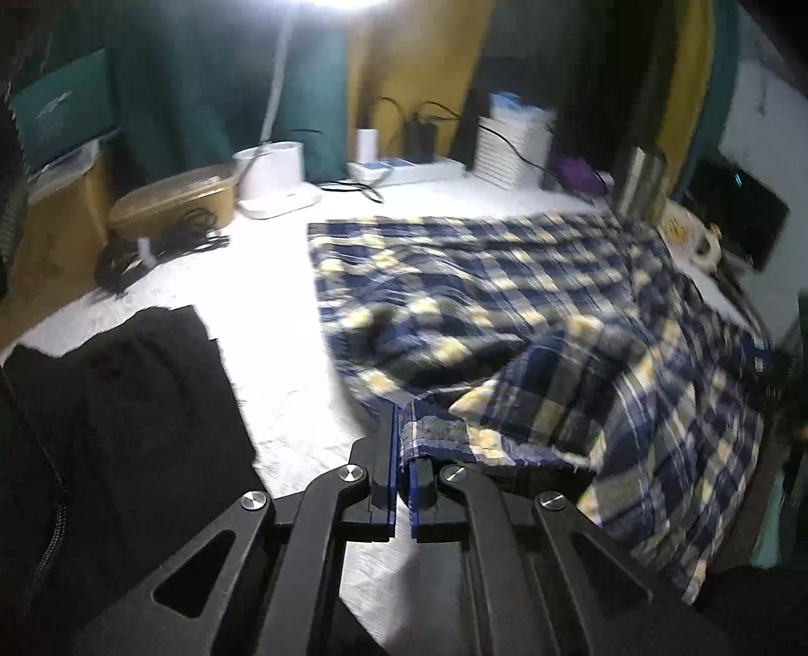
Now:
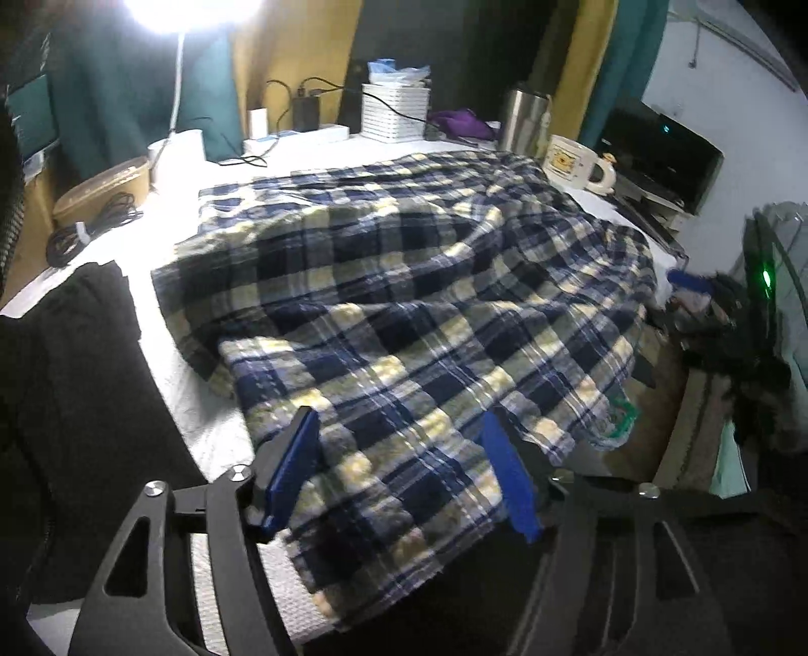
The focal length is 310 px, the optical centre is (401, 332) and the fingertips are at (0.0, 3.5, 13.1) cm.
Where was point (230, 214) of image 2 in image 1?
[359, 269]
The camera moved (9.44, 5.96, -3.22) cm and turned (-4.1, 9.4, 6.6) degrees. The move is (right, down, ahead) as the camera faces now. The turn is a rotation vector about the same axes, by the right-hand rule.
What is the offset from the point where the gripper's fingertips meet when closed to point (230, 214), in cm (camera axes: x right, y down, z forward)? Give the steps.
Same point in image 1: (359, 269)
Lens distortion: too large to triangulate
Depth ≈ 25.1 cm
Right of the camera ≈ -16.7 cm
Down from the camera ≈ -11.5 cm
Offset = (right, down, depth) - fingertips = (-16.7, -11.5, 25.1) - (0.0, 3.5, 13.1) = (-16.7, -15.0, 12.0) cm
Between the fingers? no
